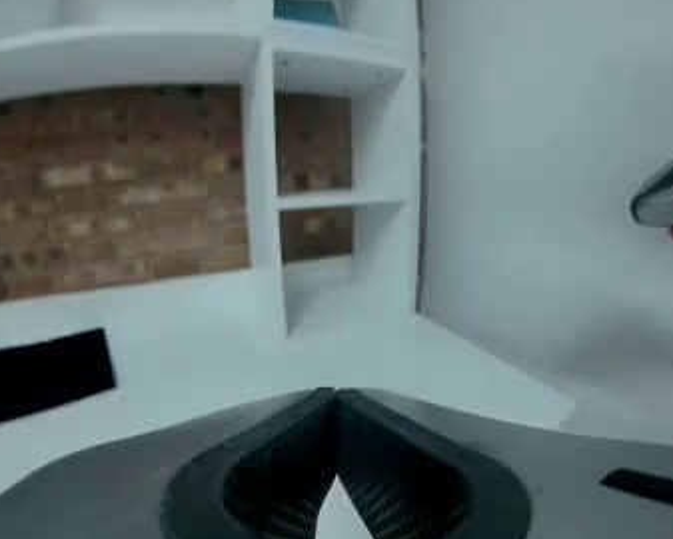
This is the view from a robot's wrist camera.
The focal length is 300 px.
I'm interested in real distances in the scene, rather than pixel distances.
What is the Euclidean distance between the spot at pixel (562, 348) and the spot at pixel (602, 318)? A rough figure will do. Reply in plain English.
The straight-line distance between the spot at pixel (562, 348) and the spot at pixel (602, 318) is 14 centimetres.
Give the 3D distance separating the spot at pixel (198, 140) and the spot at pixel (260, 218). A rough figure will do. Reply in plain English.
Going straight from the spot at pixel (198, 140) to the spot at pixel (260, 218) covers 31 centimetres.
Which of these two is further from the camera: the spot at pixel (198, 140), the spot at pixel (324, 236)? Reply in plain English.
Out of the spot at pixel (198, 140) and the spot at pixel (324, 236), the one further from the camera is the spot at pixel (324, 236).
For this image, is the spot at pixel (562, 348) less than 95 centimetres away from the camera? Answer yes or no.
Yes
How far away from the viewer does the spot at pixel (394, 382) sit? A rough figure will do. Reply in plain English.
In camera coordinates, the spot at pixel (394, 382) has a depth of 45 centimetres.
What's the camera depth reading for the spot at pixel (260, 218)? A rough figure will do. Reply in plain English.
Relative to the camera, the spot at pixel (260, 218) sits at a depth of 52 centimetres.
